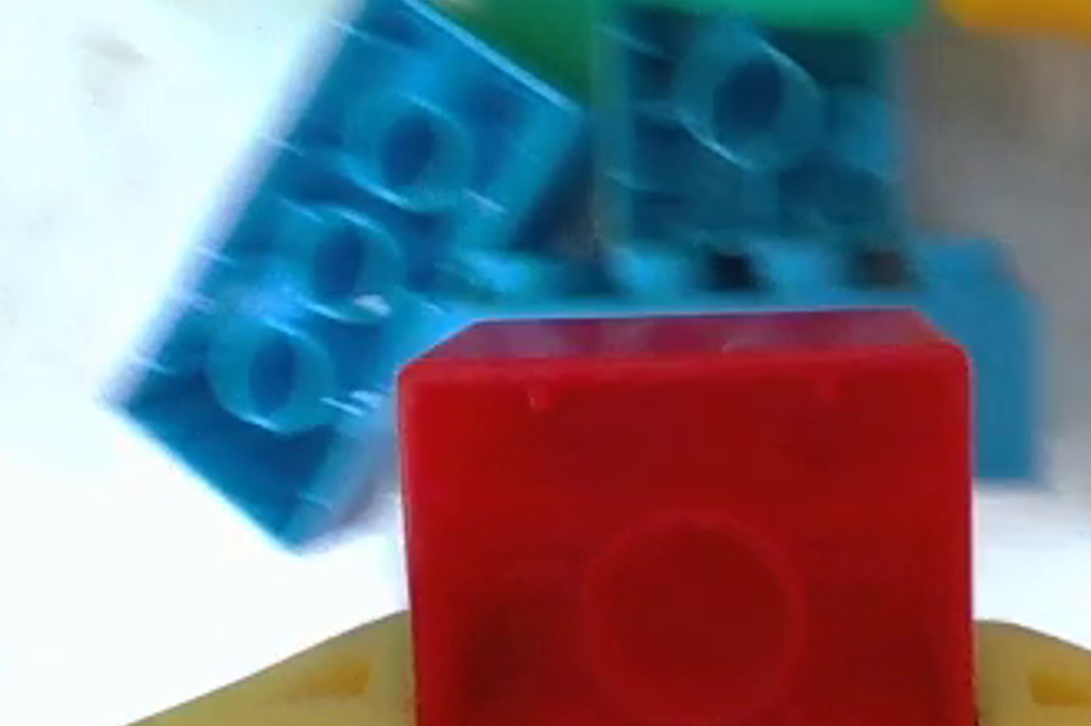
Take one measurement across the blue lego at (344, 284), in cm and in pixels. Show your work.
Real span ~ 6.3 cm
Endpoints: (212, 482), (499, 56)
Apparent span = sqrt((499 - 212)**2 + (482 - 56)**2) = 514 px
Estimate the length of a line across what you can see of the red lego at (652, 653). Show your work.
Real span ~ 2.9 cm
Endpoints: (416, 660), (969, 644)
Apparent span = sqrt((969 - 416)**2 + (660 - 644)**2) = 553 px
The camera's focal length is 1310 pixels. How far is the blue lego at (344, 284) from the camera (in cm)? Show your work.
Depth = focal length * real span / apparent span = 1310 * 6.3 / 514 = 16.1 cm
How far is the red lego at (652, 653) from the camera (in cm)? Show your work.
Depth = focal length * real span / apparent span = 1310 * 2.9 / 553 = 6.9 cm
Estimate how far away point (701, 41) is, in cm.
14.6
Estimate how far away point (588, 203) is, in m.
0.151
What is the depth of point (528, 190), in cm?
14.7
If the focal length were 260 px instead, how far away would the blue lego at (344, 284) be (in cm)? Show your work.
Depth = focal length * real span / apparent span = 260 * 6.3 / 514 = 3.2 cm
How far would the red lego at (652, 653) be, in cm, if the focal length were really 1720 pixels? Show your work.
Depth = focal length * real span / apparent span = 1720 * 2.9 / 553 = 9.0 cm
